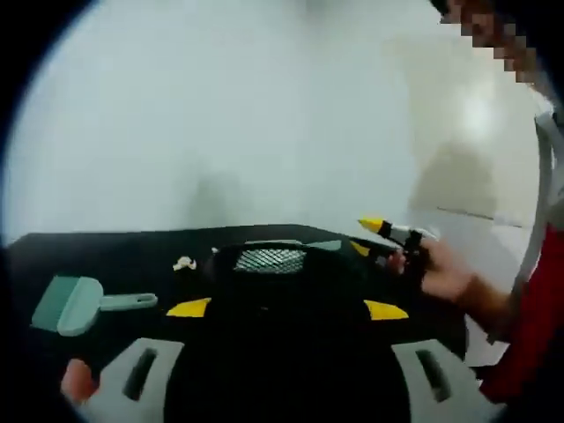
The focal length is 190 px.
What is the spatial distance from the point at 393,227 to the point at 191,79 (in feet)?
2.465

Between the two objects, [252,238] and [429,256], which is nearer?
[429,256]

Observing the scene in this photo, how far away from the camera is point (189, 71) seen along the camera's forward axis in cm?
44.2

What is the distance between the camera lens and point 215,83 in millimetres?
521

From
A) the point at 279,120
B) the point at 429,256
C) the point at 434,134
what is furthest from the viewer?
the point at 279,120

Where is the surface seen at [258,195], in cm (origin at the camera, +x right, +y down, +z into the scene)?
(-11.8, -9.2, 74.5)

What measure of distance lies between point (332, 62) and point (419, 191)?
772mm

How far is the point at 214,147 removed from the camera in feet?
1.926

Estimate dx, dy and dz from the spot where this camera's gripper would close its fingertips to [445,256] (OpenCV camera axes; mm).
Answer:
(246, 10, 81)

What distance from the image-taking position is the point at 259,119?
681 millimetres

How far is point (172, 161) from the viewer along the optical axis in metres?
0.497

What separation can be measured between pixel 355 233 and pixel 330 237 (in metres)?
0.116

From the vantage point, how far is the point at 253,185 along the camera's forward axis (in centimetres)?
72.1

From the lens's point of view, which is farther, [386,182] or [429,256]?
[386,182]

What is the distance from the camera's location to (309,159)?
85.6 centimetres

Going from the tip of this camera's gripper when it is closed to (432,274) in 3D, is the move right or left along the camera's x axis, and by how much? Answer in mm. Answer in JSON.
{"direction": "right", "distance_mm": 227}

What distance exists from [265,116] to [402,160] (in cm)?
56.1

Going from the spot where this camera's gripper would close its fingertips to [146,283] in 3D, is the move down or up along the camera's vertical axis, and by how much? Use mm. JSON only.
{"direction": "down", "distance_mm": 43}

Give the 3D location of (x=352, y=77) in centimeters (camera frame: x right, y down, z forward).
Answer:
(29.4, -63.1, 62.7)

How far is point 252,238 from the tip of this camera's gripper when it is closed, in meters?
0.427

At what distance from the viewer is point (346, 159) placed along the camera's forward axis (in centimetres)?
70.5

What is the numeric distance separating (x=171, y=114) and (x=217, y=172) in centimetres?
27.5

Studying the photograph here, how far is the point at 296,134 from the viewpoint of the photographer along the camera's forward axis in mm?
819

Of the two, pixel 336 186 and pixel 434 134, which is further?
pixel 336 186

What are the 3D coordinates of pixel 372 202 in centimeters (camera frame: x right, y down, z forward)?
(30.8, -5.7, 62.8)

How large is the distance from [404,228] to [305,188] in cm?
63.2

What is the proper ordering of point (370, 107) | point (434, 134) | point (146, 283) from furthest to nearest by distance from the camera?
point (370, 107) > point (434, 134) > point (146, 283)
